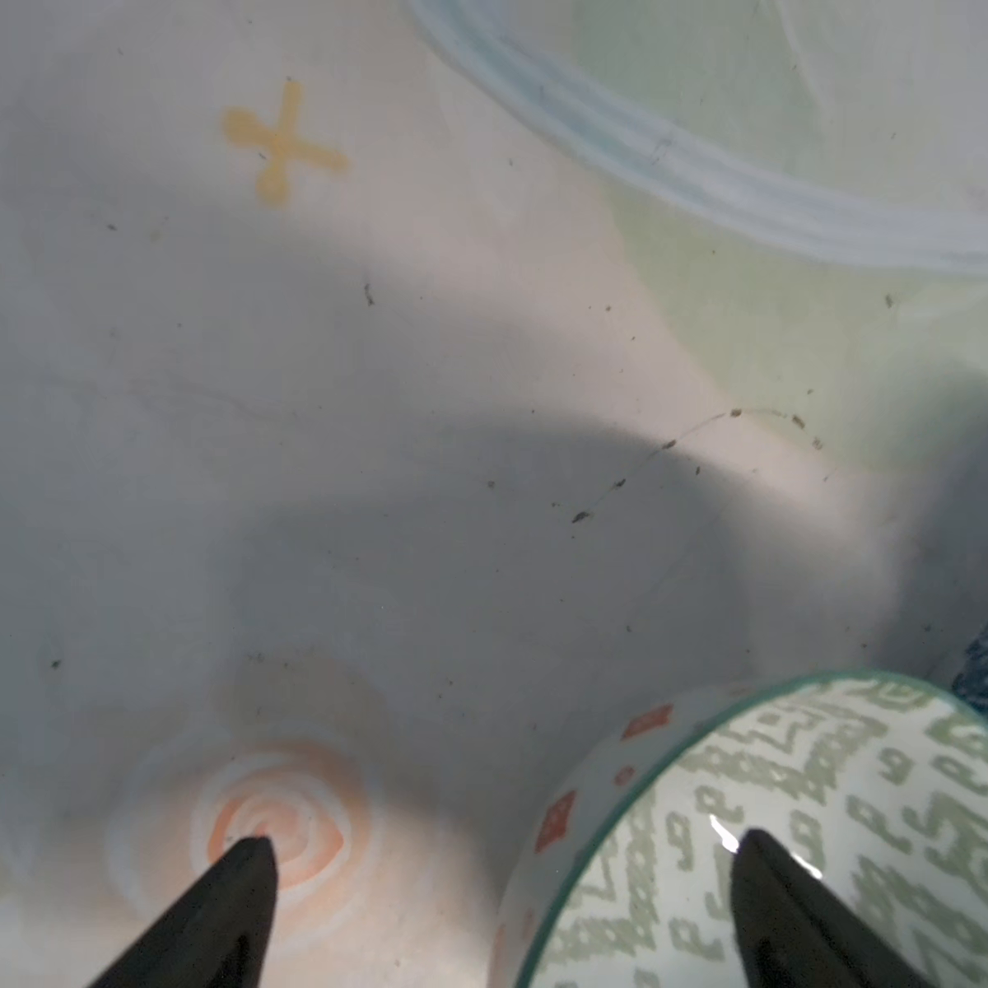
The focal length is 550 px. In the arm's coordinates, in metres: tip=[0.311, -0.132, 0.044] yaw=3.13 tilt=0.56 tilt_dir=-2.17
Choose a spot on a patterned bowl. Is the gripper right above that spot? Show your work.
Patterned bowl: at (933, 876)
Spot straight below the gripper: (451, 756)
Gap right in the picture: about 0.097 m
Gap up in the picture: about -0.022 m
Picture right, in the arm's axes = (cos(yaw), sin(yaw)) = (cos(3.13), sin(3.13)) = (-1.000, 0.012)
Picture up, in the arm's axes = (-sin(yaw), cos(yaw)) = (-0.012, -1.000)
Move = gap right * picture right + gap up * picture up = 0.097 * (-1.000, 0.012) + (-0.022) * (-0.012, -1.000) = (-0.097, 0.023) m
Target = tip + move = (0.311, -0.132) + (-0.097, 0.023) = (0.214, -0.109) m
Distance to move = sqrt((-0.097)^2 + 0.023^2) = 0.100 m
Lined up (within 0.02 m)? 0.100 >= 0.02, so no
